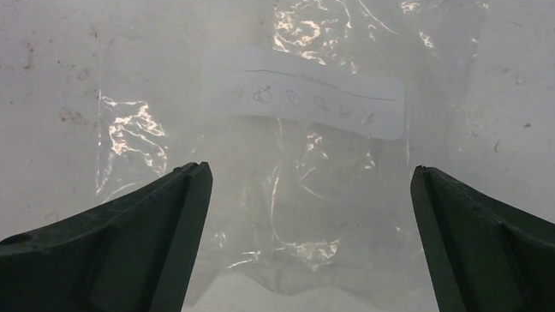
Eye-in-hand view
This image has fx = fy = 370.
How far in the gripper's pointing direction does the zip-top bag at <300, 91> lie beyond the fingertips? I need it in mm. No need to be exact.
112

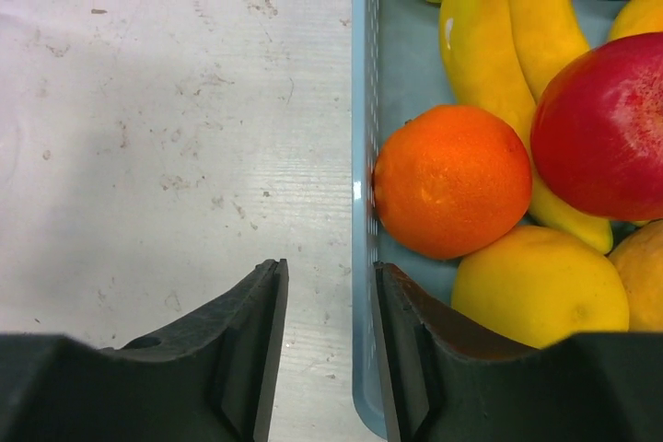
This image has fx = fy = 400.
How far in the gripper's pointing direction does the shiny toy fruits at <450, 180> lie beyond the fingertips? I need it in mm. No need to be exact.
37

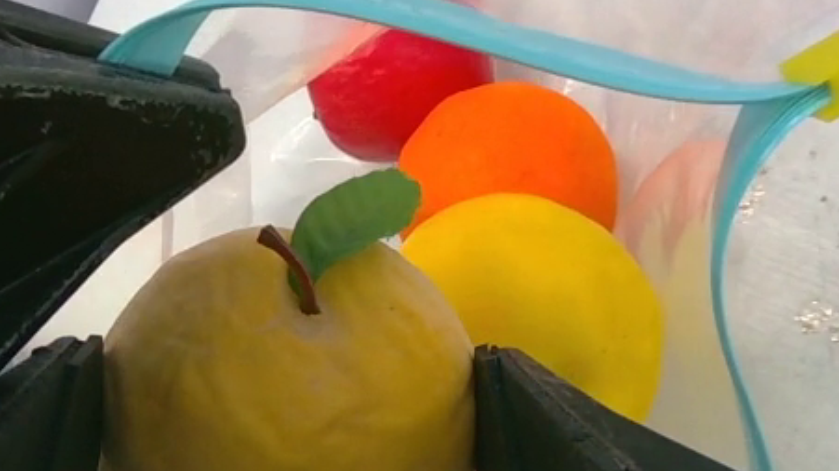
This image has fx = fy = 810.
How far in the gripper's pointing direction does the green leaf at <354, 218> lie beyond the fingertips? I need it in mm. No need to be exact.
11

